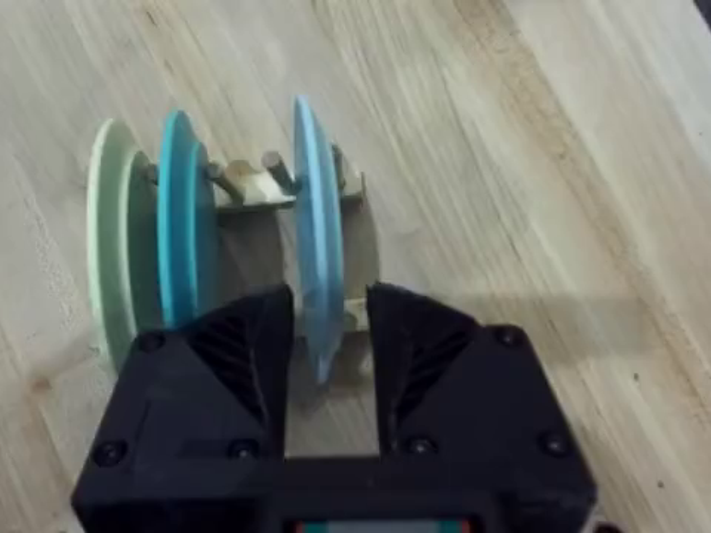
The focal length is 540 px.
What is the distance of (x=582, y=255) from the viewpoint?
287 mm

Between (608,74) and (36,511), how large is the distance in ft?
1.24

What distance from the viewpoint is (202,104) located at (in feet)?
0.95

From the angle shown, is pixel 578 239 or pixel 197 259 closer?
pixel 197 259

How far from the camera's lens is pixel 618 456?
28.1 cm

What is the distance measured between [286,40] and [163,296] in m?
0.17

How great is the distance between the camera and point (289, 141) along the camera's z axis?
288 millimetres

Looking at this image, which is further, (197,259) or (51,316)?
(51,316)

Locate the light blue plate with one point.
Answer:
[317, 222]

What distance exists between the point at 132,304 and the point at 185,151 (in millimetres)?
59

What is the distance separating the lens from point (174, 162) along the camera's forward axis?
0.19 meters

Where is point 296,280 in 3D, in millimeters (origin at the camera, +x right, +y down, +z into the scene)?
(-31, 7, 283)

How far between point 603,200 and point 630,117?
0.05 meters

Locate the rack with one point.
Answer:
[276,185]

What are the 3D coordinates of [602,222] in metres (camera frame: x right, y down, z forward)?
(0.127, -0.023, 0.288)

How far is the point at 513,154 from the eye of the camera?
289 millimetres

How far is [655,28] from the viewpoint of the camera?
0.962ft

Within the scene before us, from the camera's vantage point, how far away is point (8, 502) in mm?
277

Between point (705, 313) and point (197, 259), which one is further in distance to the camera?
point (705, 313)
